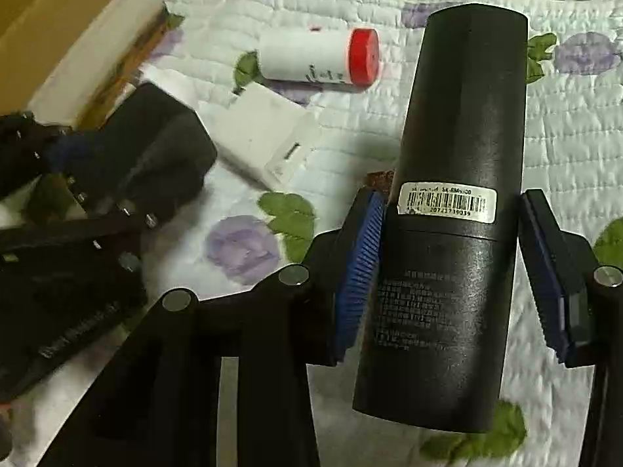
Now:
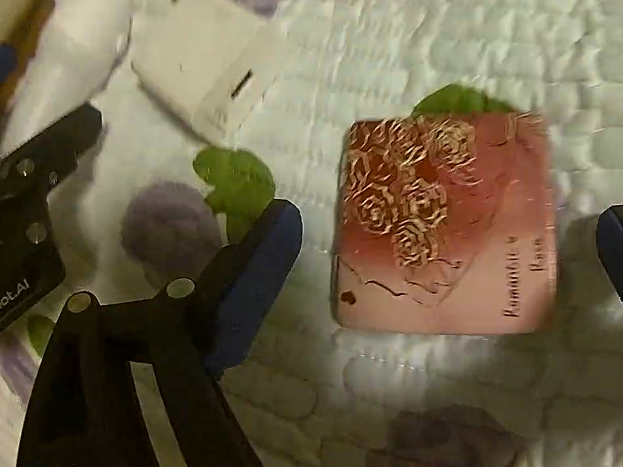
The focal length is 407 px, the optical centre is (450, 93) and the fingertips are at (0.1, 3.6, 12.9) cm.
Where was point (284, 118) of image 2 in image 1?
[319, 174]
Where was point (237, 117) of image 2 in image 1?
[288, 173]
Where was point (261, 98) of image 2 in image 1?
[303, 161]
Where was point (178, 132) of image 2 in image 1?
[245, 183]
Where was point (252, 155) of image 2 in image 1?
[299, 197]
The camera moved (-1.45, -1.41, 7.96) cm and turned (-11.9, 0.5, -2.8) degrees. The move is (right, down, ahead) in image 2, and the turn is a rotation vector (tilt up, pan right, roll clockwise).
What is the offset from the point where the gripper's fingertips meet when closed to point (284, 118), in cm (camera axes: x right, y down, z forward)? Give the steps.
In image 1: (319, 174)
Lens distortion: too large to triangulate
Depth ≈ 14.4 cm
Right of the camera ≈ -6.3 cm
Down from the camera ≈ 0.9 cm
Offset = (right, down, depth) - fingertips = (-6.3, 0.9, 14.4) - (0.1, 3.6, 12.9) = (-6.4, -2.7, 1.5) cm
Would the fingertips close on that exact spot? no
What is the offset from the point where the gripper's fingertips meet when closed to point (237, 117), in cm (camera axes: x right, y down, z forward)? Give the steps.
In image 1: (288, 173)
Lens distortion: too large to triangulate
Depth ≈ 14.0 cm
Right of the camera ≈ -8.1 cm
Down from the camera ≈ 0.9 cm
Offset = (right, down, depth) - fingertips = (-8.1, 0.9, 14.0) - (0.1, 3.6, 12.9) = (-8.2, -2.7, 1.1) cm
Would the fingertips close on that exact spot? no
